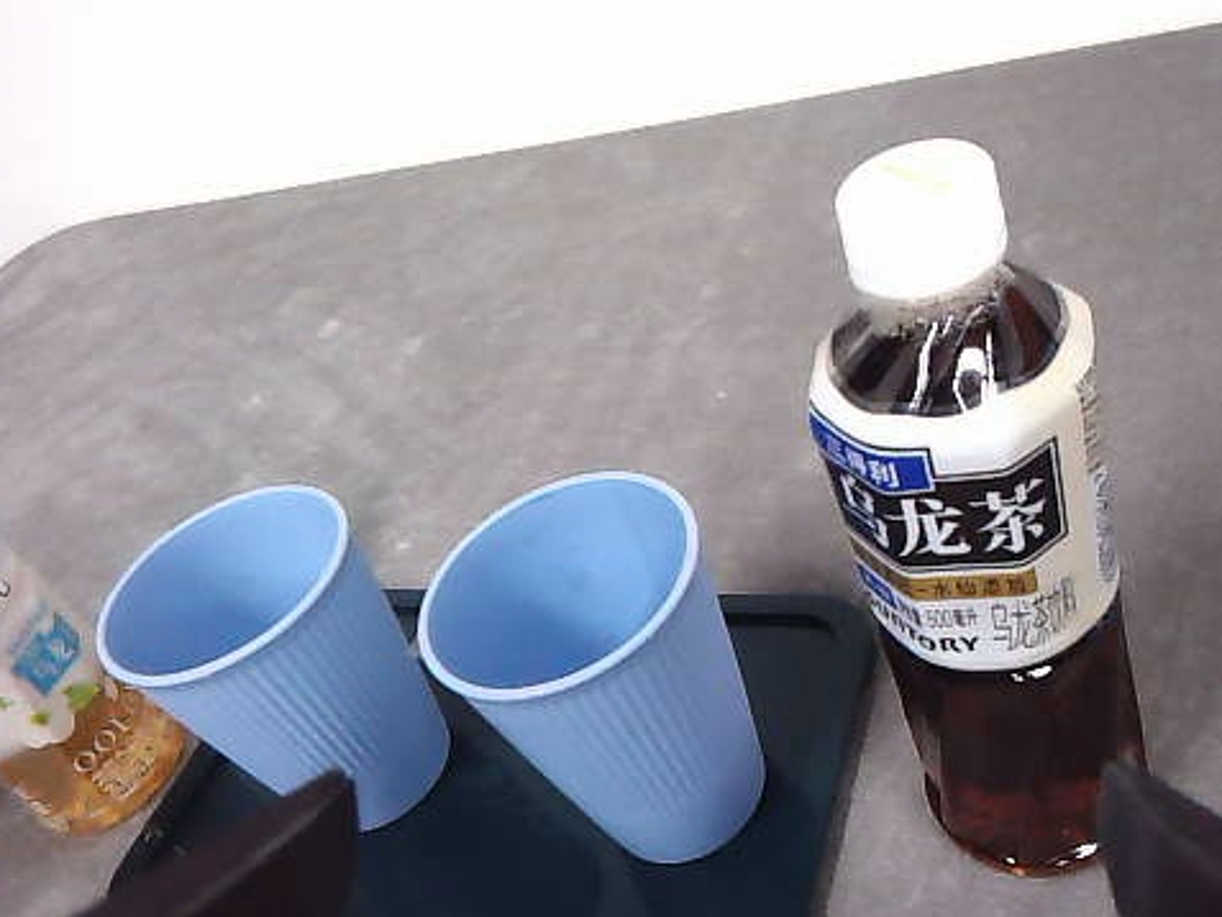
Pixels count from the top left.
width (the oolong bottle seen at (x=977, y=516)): 5.6 cm.
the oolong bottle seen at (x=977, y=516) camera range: 23.2 cm.
